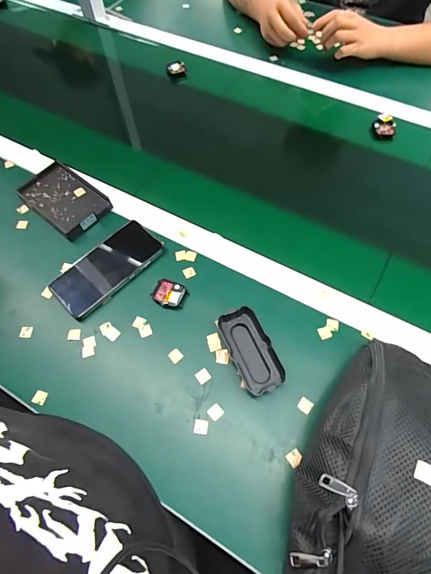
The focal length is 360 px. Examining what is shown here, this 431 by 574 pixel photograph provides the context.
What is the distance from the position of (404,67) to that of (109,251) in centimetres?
73.7

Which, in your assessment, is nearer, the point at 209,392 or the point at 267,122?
the point at 209,392

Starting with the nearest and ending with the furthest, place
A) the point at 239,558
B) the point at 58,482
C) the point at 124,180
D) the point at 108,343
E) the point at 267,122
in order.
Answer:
the point at 58,482 < the point at 239,558 < the point at 108,343 < the point at 124,180 < the point at 267,122

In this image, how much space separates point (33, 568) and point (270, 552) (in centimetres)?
25.0

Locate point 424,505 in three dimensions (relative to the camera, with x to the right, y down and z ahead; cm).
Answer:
(17.8, 18.6, 30.3)

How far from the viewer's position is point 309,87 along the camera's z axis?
74.4cm

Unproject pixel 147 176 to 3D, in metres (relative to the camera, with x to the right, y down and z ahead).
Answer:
(-0.115, -0.186, 0.598)

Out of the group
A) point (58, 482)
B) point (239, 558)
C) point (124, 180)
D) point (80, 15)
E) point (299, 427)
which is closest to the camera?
point (58, 482)

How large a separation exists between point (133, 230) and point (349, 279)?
334 mm

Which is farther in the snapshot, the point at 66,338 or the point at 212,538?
the point at 66,338

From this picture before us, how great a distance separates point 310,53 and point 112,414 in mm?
838

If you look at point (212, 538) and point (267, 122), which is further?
point (267, 122)

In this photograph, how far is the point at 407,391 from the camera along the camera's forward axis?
1.197ft

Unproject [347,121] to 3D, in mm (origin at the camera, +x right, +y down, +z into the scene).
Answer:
(269, -335, 720)

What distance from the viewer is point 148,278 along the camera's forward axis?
520mm

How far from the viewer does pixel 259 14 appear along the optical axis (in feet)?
2.638

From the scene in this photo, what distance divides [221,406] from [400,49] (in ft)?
2.565

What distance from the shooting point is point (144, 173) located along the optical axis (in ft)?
1.980

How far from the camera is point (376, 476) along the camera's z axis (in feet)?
1.039

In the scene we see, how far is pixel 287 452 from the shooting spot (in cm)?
40.9

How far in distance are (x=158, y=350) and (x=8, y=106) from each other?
0.624m

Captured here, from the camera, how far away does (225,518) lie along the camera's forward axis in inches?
15.16

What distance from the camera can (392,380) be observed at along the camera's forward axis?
37.3cm
